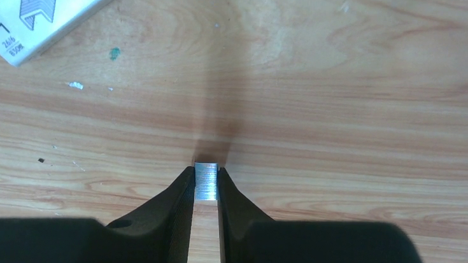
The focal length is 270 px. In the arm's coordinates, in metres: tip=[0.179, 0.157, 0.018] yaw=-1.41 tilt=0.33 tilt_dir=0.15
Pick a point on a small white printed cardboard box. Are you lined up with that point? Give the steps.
Small white printed cardboard box: at (21, 16)
Spot straight below the gripper: (205, 172)
Gap right in the picture ≈ -0.062 m
Gap up in the picture ≈ 0.081 m
Picture right, in the arm's axes = (cos(yaw), sin(yaw)) = (cos(-1.41), sin(-1.41)) = (0.160, -0.987)
Picture up, in the arm's axes = (-sin(yaw), cos(yaw)) = (0.987, 0.160)
Move = gap right × picture right + gap up × picture up = -0.062 × (0.160, -0.987) + 0.081 × (0.987, 0.160) = (0.070, 0.074) m
Target = tip + move = (0.179, 0.157) + (0.070, 0.074) = (0.249, 0.231) m
Distance to move = √(0.070² + 0.074²) = 0.102 m
Lined up (within 0.02 m)? 0.102 ≥ 0.02, so no
